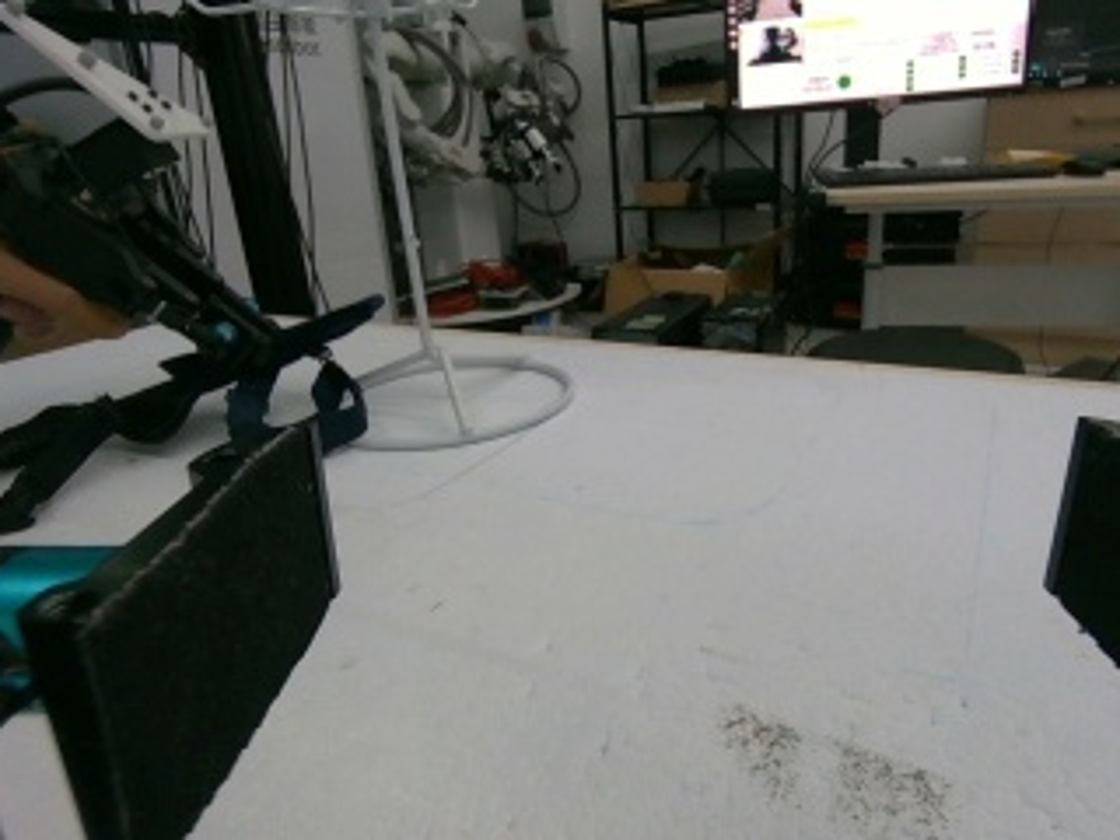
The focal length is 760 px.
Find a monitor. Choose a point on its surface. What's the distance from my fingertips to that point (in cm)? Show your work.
Where the fingertips would meet: pixel (667, 478), depth ≈ 11.2 cm
Monitor: pixel (824, 54), depth ≈ 160.8 cm
Ahead = object depth − fingertip depth = 160.8 − 11.2 = 149.6 cm
Right of the fingertips ≈ 45.5 cm
Down from the fingertips ≈ -79.1 cm
Straight-line distance = √(ahead² + right² + down²) = √(149.6² + 45.5² + (-79.1)²) = 175.2 cm
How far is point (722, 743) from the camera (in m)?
0.177
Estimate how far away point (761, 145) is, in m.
2.966
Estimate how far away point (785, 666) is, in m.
0.200
